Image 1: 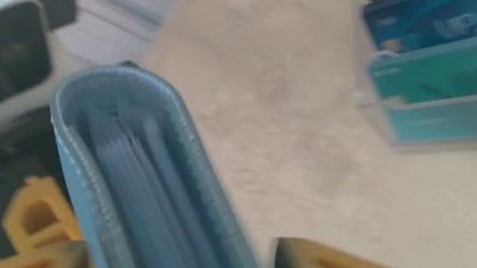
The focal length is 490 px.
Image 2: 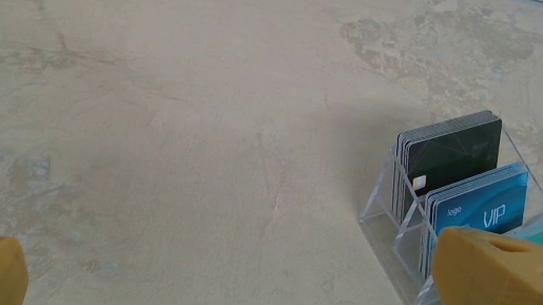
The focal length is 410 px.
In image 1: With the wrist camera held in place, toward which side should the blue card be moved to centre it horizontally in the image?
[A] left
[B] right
[A] left
